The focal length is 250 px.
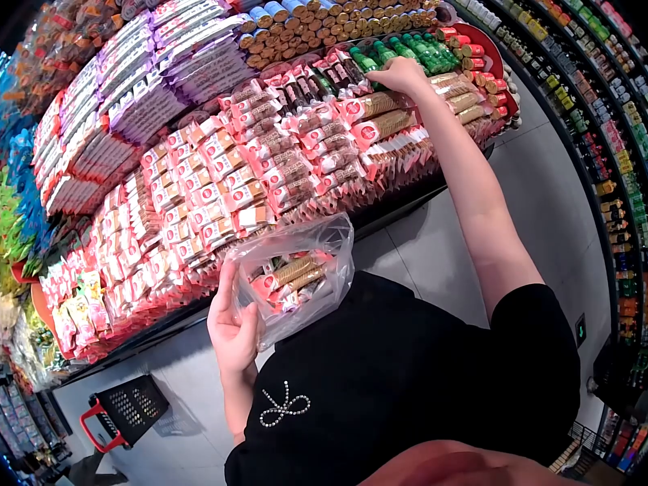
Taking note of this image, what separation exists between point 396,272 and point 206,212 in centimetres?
121.2

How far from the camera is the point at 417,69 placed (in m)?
0.295

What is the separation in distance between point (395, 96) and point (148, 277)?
1.763 feet

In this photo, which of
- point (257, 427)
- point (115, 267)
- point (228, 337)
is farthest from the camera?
point (115, 267)

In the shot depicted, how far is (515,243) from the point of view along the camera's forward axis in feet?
0.749

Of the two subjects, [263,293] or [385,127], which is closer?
[385,127]

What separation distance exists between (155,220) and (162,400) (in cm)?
188.2

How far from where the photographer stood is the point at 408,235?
140.2cm

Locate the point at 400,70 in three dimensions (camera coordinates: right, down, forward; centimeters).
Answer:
(11.5, -26.1, 29.5)

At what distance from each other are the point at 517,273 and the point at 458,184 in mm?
155

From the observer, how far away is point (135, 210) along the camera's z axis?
356 millimetres

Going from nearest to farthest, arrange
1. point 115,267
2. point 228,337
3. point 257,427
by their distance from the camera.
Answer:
point 257,427, point 228,337, point 115,267

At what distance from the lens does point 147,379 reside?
1.320 m

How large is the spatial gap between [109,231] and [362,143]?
0.502 metres

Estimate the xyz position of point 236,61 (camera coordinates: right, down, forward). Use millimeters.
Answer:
(-135, -286, 295)

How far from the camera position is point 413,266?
1.384 metres

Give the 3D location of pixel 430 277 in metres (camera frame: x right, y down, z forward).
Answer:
(0.624, 0.200, 1.361)

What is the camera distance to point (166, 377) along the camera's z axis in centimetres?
137.1

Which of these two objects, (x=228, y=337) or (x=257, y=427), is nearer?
(x=257, y=427)

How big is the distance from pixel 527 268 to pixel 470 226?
11.5cm

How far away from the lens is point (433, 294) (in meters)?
1.347

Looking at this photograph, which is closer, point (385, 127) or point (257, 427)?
point (257, 427)

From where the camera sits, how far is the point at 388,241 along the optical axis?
4.579ft
